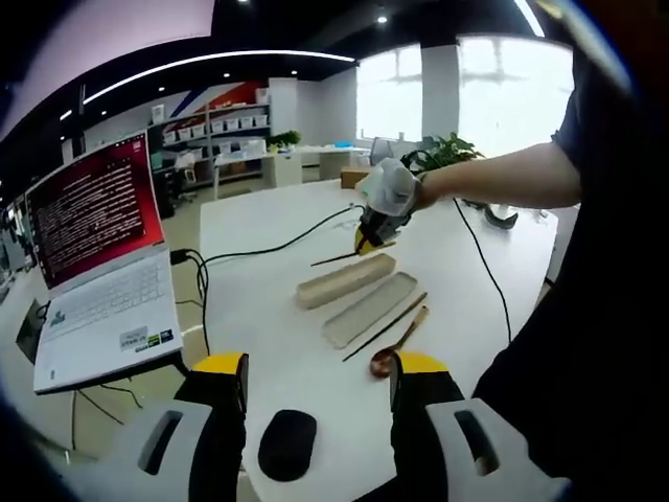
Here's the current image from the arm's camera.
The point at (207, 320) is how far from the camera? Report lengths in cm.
about 37 cm
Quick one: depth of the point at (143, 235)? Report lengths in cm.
about 31 cm
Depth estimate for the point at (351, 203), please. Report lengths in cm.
about 84 cm
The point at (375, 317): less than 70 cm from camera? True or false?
true
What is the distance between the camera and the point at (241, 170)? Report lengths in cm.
about 416 cm
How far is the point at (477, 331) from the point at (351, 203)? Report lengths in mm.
about 648 mm
